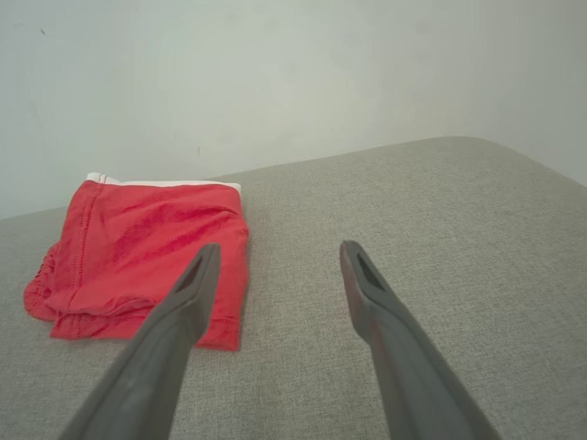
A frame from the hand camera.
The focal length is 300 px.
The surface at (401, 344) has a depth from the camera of 6.9 centimetres.
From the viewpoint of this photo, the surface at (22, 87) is 54.2 centimetres away.
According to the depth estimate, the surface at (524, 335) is 18.0 centimetres from the camera.
